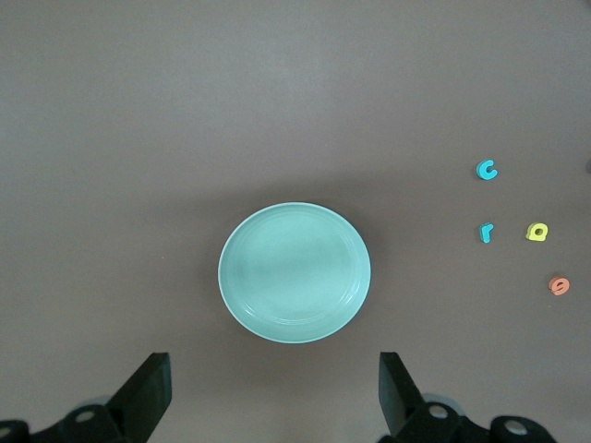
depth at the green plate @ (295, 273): 48.3 centimetres
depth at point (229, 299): 46.8 centimetres
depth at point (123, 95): 41.7 centimetres
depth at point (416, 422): 10.1 centimetres
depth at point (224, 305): 49.4 centimetres
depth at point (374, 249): 48.5 centimetres
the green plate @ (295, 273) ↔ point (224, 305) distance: 10.8 centimetres
